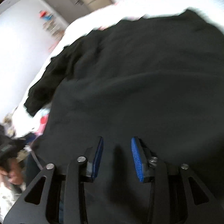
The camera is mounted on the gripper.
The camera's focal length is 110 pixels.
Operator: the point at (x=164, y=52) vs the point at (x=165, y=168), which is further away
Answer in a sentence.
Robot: The more distant is the point at (x=164, y=52).
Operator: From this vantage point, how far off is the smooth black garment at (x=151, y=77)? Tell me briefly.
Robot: Approximately 140 millimeters.
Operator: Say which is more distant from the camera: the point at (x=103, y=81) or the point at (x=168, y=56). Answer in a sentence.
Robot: The point at (x=103, y=81) is deeper.
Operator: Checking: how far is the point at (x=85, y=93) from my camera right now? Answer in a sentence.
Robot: The point at (x=85, y=93) sits about 196 millimeters away.
